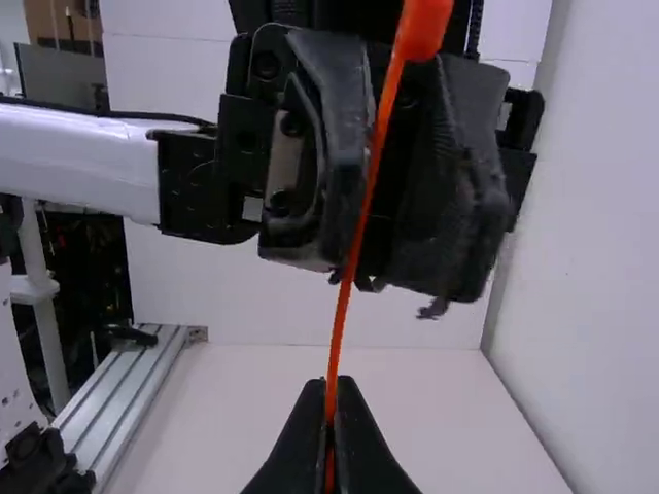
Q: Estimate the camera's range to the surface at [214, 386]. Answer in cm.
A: 75.3 centimetres
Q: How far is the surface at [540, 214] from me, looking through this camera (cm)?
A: 76.0 centimetres
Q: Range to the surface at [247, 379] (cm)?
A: 77.8 centimetres
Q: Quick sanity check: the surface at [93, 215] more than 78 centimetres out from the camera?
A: yes
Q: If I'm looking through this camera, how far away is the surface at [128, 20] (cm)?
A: 67.6 centimetres
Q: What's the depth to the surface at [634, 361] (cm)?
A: 53.2 centimetres
